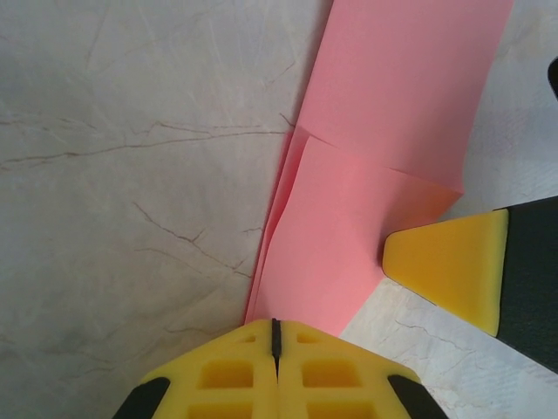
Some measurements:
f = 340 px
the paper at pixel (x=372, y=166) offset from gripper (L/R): 3 cm right
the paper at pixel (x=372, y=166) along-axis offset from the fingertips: 4 cm
